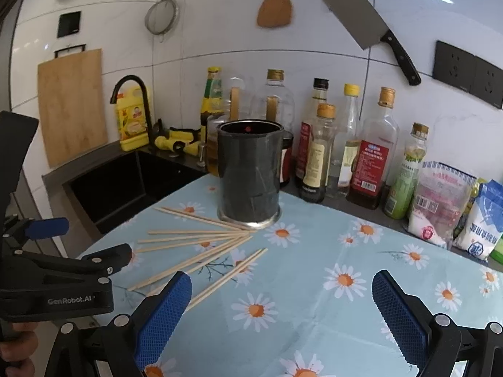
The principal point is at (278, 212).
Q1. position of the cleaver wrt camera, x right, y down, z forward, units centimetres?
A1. (18.1, -36.2, 32.8)

